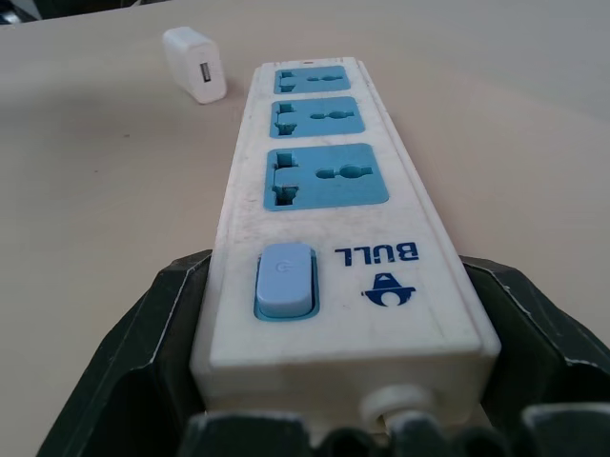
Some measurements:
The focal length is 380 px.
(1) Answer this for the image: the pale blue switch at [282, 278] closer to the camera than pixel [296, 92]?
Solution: yes
